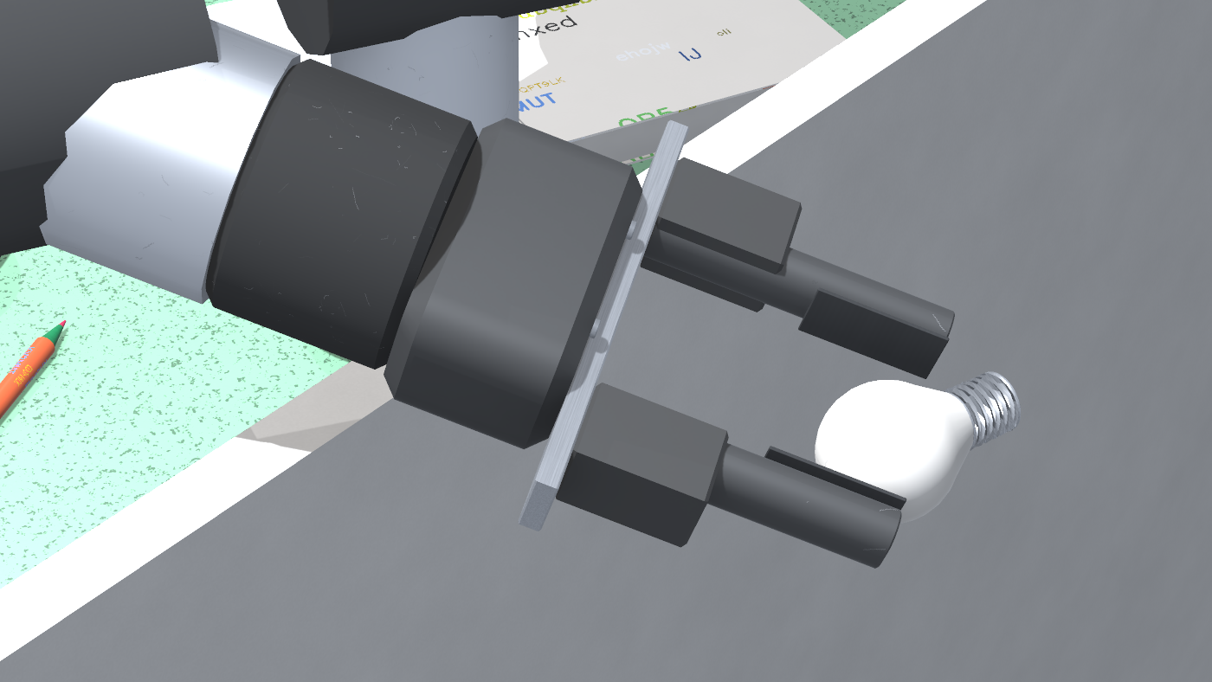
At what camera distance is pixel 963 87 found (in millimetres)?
969

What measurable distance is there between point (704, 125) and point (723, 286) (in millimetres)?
430

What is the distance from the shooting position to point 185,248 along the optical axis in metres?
0.708

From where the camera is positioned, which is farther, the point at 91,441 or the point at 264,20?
the point at 264,20

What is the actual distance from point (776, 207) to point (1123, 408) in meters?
0.472

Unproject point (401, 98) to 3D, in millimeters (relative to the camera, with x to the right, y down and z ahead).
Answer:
(-51, -61, 724)

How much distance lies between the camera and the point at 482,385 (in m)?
0.706

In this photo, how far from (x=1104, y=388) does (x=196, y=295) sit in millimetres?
538

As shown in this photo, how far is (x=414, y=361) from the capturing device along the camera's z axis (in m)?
0.707

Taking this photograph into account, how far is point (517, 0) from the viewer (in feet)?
3.272

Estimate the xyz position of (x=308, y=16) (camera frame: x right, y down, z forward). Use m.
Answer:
(-0.102, -0.111, 0.992)

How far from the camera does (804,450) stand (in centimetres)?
97.9

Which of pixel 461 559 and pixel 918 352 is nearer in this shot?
pixel 918 352

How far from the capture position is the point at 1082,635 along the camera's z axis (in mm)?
1258

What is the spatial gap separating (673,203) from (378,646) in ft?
0.529

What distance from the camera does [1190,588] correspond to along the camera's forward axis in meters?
1.347

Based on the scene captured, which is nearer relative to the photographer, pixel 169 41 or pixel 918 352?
pixel 169 41
